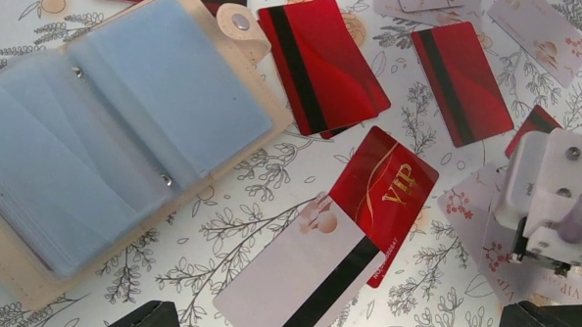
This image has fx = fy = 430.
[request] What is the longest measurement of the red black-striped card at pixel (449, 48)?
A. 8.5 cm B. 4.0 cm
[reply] A.
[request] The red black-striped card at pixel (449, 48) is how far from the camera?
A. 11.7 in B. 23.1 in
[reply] A.
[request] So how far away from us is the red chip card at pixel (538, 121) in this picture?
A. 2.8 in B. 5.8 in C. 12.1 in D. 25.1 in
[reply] C.
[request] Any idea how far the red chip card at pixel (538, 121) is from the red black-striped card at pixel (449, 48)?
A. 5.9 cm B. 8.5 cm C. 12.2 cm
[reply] B.
